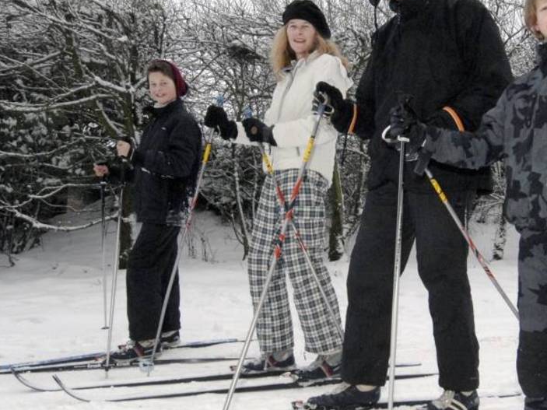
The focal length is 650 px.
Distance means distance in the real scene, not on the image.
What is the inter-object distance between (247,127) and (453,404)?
5.39 feet

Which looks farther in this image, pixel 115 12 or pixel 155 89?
pixel 115 12

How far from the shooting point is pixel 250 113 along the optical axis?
3.74 m

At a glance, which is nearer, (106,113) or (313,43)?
(313,43)

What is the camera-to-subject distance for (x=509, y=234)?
1356cm

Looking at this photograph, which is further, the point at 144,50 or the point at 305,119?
the point at 144,50

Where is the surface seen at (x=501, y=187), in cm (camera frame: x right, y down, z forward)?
(424, -34, 1178)

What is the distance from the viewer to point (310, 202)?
334 centimetres

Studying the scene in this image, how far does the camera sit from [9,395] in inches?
130

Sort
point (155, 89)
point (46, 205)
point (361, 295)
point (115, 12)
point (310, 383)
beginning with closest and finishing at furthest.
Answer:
point (361, 295)
point (310, 383)
point (155, 89)
point (115, 12)
point (46, 205)

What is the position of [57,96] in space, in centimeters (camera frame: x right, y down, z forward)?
(-308, -154, 964)

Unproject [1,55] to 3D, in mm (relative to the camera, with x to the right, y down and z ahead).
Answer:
(-4062, -2242, 10208)

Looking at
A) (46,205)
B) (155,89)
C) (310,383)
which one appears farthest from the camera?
(46,205)

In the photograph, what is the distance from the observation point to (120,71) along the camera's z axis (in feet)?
31.4

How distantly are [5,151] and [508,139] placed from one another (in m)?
9.11

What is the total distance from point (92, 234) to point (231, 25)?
15.4 ft

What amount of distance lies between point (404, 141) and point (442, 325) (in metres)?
0.74

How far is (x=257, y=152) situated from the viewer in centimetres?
1151

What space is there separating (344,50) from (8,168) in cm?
548

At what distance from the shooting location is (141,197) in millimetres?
4081

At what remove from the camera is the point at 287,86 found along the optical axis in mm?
3455

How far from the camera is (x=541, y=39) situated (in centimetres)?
221

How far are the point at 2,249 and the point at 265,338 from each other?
8.43 metres
